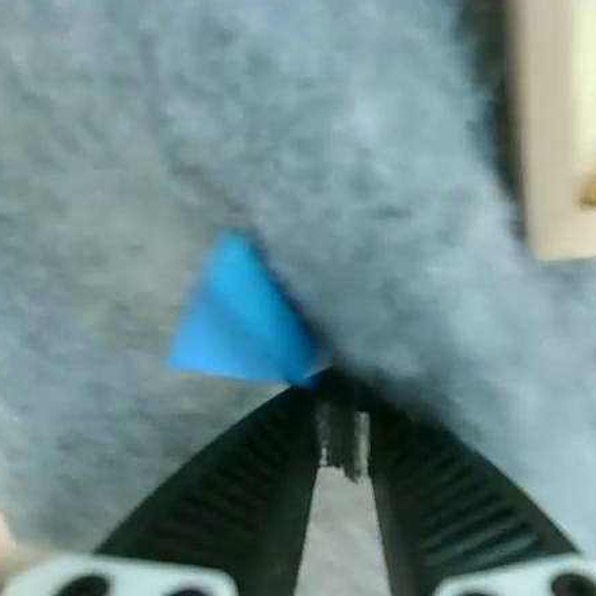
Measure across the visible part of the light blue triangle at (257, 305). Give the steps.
Physical span ≈ 2.5 cm
Opposite edges: (246, 379), (265, 263)
Apparent span = √((265 − 246)² + (379 − 263)²) = 118 px
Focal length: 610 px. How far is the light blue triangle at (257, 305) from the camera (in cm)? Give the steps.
Distance = focal length × physical span ÷ apparent span = 610 × 2.5 ÷ 118 = 12.9 cm
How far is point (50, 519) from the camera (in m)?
0.135
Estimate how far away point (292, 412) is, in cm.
10.9
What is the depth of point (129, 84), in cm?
11.4
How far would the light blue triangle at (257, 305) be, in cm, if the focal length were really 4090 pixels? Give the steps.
Distance = focal length × physical span ÷ apparent span = 4090 × 2.5 ÷ 118 = 86.7 cm
